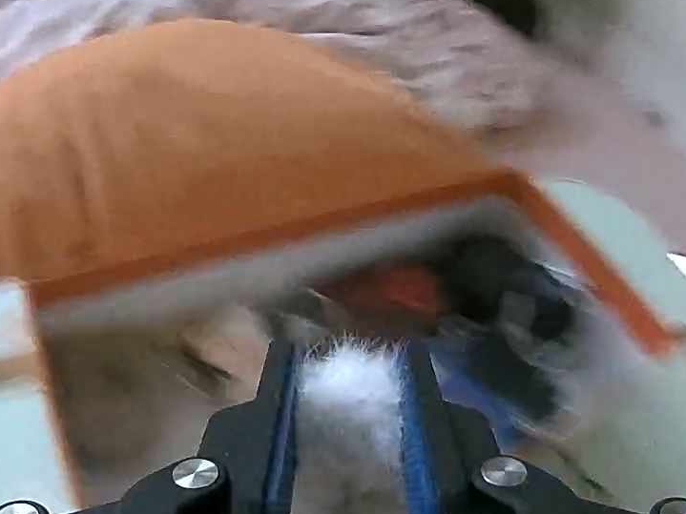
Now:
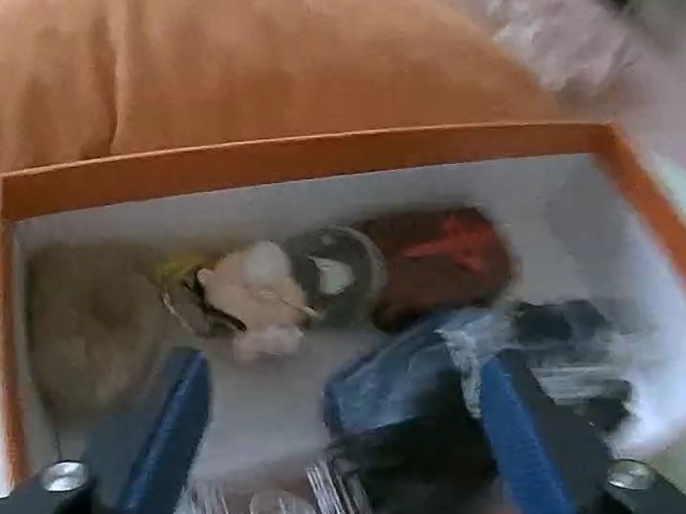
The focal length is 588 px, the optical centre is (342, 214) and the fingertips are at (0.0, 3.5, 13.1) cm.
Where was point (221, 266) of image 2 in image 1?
[205, 331]
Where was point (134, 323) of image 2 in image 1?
[144, 388]
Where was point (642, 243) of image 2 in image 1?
[557, 262]
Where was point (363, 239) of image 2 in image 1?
[317, 295]
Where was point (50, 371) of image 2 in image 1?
[82, 435]
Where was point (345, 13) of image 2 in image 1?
[280, 104]
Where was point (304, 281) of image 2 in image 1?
[277, 334]
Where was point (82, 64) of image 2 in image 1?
[57, 179]
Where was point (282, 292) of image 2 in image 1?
[259, 344]
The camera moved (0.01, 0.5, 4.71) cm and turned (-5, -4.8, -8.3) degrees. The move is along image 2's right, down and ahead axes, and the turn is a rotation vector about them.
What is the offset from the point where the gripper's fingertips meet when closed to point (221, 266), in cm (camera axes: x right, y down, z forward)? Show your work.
Same point in image 1: (205, 331)
Lens distortion: too large to triangulate
Depth by eye ≈ 19.2 cm
Right of the camera = (x - centre x) * depth / focal length = (221 - 342) * 19.2 / 588 = -4.0 cm
Down from the camera = (y - centre y) * depth / focal length = (266 - 214) * 19.2 / 588 = 1.7 cm
From the fingertips = (right, down, depth) - fingertips = (-4.0, 1.7, 19.2) - (0.0, 3.5, 13.1) = (-4.0, -1.8, 6.1) cm
If I closed now, would that point be between the fingertips? no
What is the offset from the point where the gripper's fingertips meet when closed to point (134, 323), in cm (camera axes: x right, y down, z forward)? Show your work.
Same point in image 1: (144, 388)
Lens distortion: too large to triangulate
Depth by eye ≈ 17.2 cm
Right of the camera ≈ -6.5 cm
Down from the camera ≈ 3.4 cm
From the fingertips = (right, down, depth) - fingertips = (-6.5, 3.4, 17.2) - (0.0, 3.5, 13.1) = (-6.5, -0.1, 4.1) cm
If I closed now, would that point be between the fingertips? no
